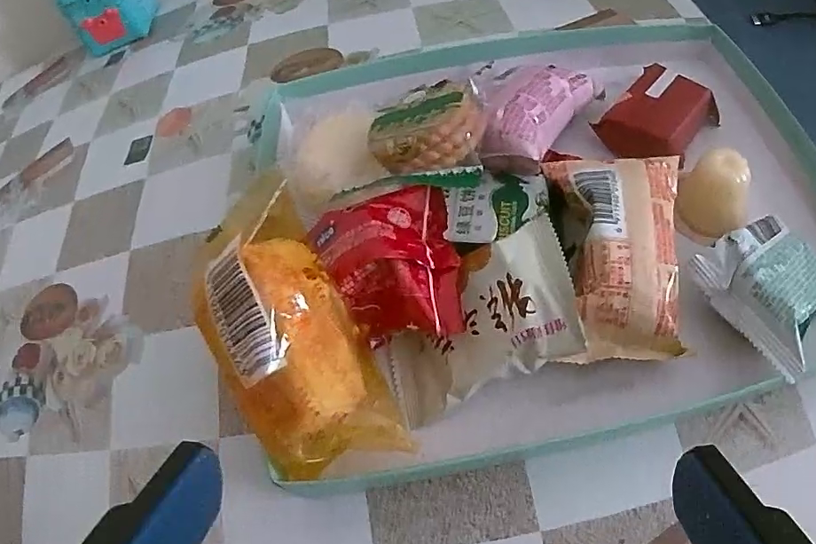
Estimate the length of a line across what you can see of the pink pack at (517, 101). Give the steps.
Actual size ≈ 4.0 cm
Edges: (496, 83), (558, 135)
Size in the image = √((558 - 496)² + (135 - 83)²) = 81 px
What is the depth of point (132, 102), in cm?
37.2
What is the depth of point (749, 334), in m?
0.20
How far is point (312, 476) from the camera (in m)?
0.19
